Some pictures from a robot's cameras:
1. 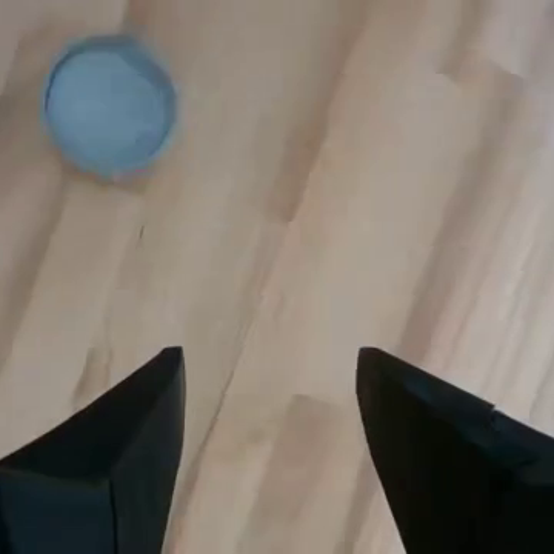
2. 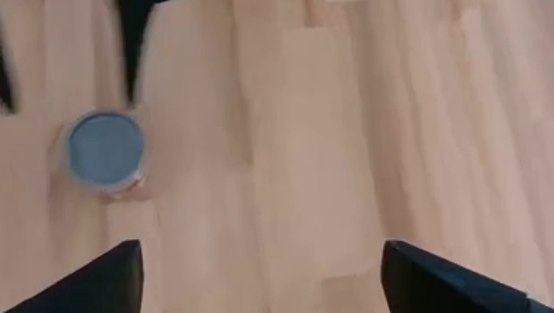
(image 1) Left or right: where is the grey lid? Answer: Left.
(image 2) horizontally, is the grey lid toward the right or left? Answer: Left.
